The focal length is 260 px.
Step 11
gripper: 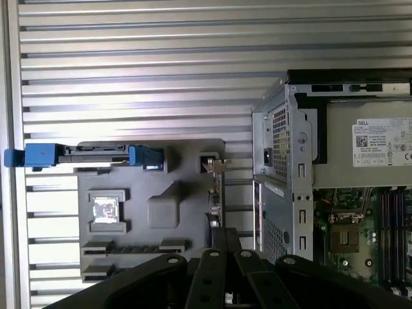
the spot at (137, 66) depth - 37.7 cm
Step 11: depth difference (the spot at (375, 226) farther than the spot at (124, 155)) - 14.4 cm
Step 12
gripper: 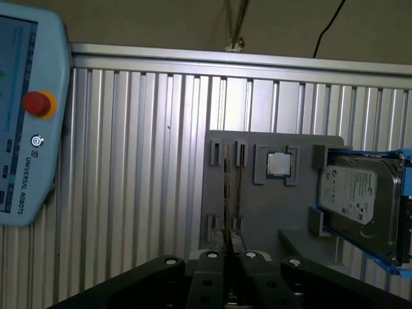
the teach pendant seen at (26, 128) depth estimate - 33.7 cm
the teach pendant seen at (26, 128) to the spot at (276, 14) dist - 102.9 cm
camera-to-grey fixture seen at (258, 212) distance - 37.7 cm
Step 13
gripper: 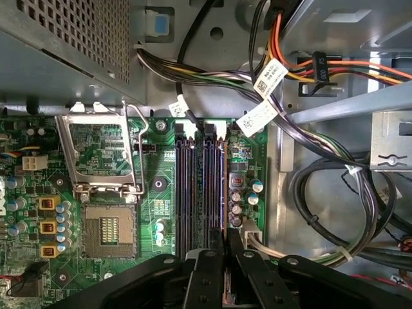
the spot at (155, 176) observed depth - 19.1 cm
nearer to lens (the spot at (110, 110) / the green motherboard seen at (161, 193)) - The spot at (110, 110)
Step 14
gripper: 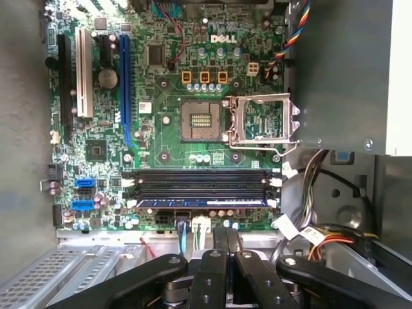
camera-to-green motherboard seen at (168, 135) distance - 26.9 cm
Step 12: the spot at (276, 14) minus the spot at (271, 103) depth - 65.5 cm
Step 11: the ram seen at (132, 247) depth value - 36.8 cm
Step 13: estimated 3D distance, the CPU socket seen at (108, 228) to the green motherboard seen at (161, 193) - 4.9 cm
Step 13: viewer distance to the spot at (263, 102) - 15.7 cm
